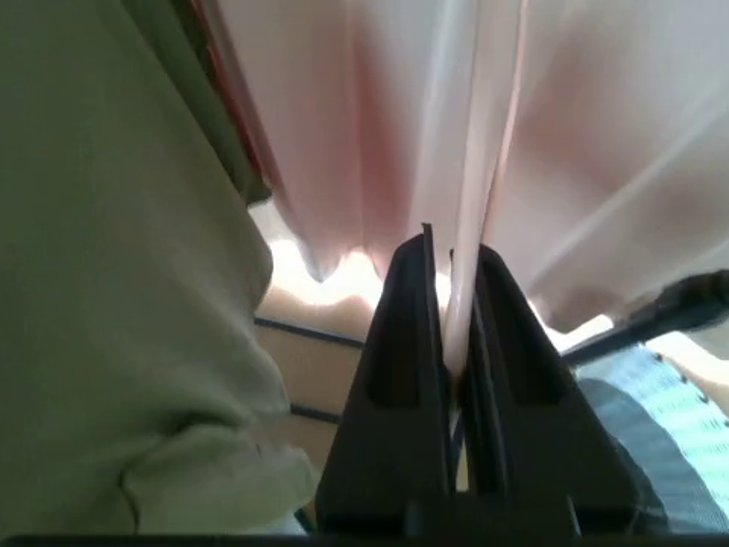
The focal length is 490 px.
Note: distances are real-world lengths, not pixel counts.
Q: How far off is the spot at 708,88 from the spot at 429,199? Reply in plain English.
A: The direct distance between the spot at 429,199 and the spot at 708,88 works out to 0.378 m.
Q: How far away from the viewer does the spot at 583,139 sit? Reply in plain English.
A: The picture puts the spot at 583,139 at a depth of 0.522 m.
Q: Is the spot at 429,199 at less than 2 m from the camera? (yes/no)
A: yes
Q: For my depth test, please say which of the spot at 570,137 and the spot at 363,294 is the farther object. Reply in plain English.
A: Between the spot at 570,137 and the spot at 363,294, the more distant from the lens is the spot at 363,294.
Q: Depth of the spot at 710,142 from the viewer? Reply in plain English.
A: The depth at the spot at 710,142 is 0.460 m.
Q: How far from the camera would you say the spot at 646,467 is? Reply in plain English.
A: The depth at the spot at 646,467 is 0.822 m.
